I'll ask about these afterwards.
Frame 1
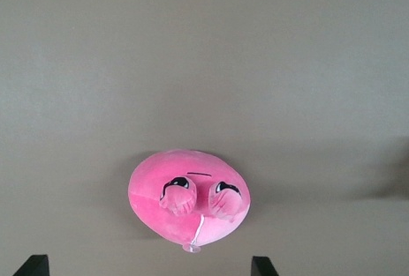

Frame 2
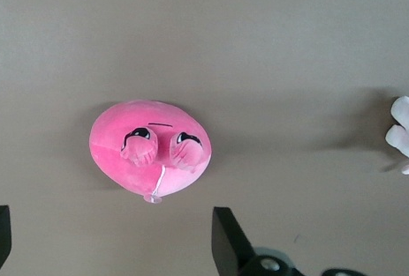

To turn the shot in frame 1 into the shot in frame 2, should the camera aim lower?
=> yes
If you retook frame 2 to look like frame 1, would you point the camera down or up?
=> up
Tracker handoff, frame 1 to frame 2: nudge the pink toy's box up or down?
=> up
